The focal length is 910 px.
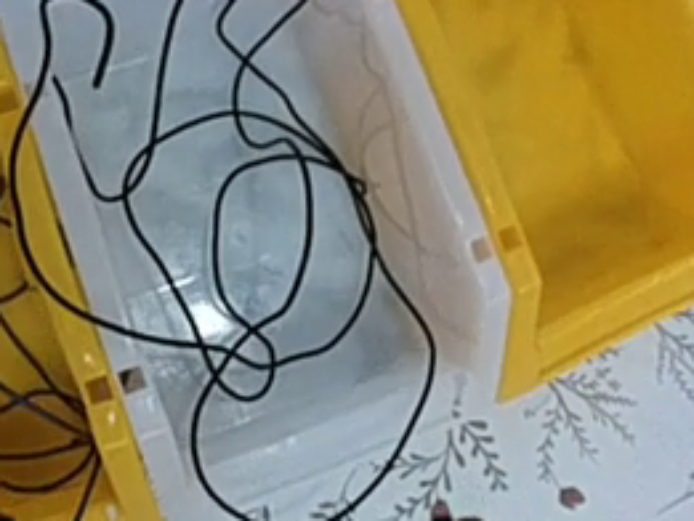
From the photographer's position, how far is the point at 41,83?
0.246 meters

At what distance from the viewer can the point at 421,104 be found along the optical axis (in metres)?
0.278

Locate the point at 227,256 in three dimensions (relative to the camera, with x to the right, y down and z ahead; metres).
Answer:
(-0.044, -0.001, 0.334)

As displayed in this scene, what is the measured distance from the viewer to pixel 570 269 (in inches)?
14.34

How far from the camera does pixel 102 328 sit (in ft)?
0.813

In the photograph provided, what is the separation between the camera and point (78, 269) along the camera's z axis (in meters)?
0.248

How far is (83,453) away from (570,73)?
0.818 ft

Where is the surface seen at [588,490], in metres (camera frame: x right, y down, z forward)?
(0.101, 0.097, 0.363)

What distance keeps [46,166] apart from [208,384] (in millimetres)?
111

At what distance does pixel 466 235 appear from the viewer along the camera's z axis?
276 millimetres

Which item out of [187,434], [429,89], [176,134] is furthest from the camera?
[176,134]

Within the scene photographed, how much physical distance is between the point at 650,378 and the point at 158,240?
8.37 inches

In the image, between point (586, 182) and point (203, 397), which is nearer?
point (203, 397)

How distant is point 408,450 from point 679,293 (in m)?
0.121

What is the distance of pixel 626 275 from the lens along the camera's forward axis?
339 mm

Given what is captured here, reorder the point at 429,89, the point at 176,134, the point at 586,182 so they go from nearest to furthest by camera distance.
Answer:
the point at 429,89
the point at 176,134
the point at 586,182

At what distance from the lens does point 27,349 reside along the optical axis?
1.024ft

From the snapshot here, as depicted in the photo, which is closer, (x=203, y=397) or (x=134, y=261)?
(x=203, y=397)

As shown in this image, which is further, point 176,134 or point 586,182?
point 586,182

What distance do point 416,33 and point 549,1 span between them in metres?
0.126

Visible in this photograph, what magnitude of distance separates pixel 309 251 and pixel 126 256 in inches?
2.69

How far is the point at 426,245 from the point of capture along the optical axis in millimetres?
303

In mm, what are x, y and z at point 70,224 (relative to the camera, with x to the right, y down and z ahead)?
(-78, -9, 249)
